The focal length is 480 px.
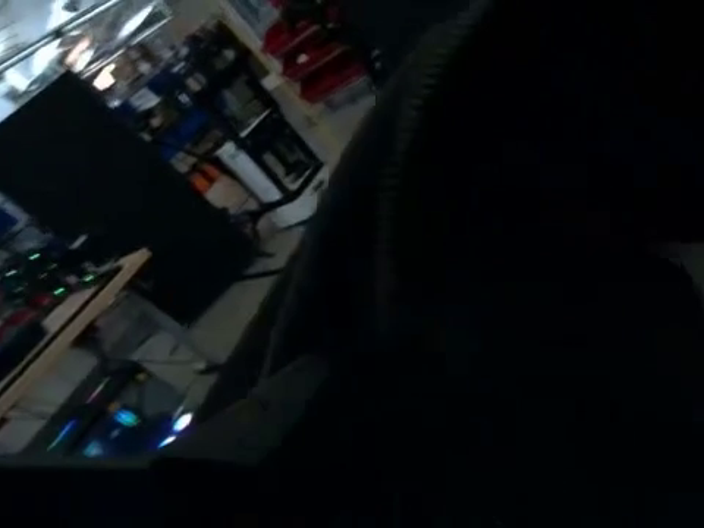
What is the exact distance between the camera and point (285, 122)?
3.64 metres

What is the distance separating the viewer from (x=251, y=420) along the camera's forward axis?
0.07 metres

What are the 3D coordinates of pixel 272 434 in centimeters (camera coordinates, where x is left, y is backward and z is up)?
(1.0, -6.3, -2.2)

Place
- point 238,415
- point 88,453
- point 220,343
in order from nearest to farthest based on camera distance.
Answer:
1. point 238,415
2. point 88,453
3. point 220,343

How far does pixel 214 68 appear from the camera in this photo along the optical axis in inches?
125.25

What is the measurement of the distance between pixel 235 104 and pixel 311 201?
866 millimetres

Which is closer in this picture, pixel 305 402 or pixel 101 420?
pixel 305 402

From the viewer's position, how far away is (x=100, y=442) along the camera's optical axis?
2.28 meters

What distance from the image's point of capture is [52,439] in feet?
7.67

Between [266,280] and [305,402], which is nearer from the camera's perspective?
[305,402]

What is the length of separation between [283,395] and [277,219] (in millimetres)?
3807

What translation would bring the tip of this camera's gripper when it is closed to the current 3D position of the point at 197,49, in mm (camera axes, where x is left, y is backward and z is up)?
(992, -3014, 1381)

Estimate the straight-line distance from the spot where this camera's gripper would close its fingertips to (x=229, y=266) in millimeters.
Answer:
3703

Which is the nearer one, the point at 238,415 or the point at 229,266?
the point at 238,415

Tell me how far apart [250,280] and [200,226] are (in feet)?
1.71

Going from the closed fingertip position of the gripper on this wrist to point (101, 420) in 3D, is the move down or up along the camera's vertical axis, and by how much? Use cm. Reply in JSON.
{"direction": "down", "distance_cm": 69.3}

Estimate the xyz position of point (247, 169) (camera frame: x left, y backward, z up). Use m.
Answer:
(0.759, -3.594, 0.695)

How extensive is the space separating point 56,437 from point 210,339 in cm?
107.7

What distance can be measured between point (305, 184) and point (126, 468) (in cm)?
363.2

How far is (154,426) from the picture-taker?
2.41 meters

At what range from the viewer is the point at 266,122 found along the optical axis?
11.694 feet

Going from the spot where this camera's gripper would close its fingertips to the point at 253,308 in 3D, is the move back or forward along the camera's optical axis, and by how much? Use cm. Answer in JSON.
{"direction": "forward", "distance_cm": 307.2}

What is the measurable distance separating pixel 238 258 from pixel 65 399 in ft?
4.90

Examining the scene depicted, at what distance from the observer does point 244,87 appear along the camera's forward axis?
135.10 inches

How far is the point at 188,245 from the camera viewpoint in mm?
3425

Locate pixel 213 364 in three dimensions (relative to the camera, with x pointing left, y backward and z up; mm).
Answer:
(777, -2779, -570)

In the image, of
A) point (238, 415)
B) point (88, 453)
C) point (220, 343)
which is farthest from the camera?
point (220, 343)
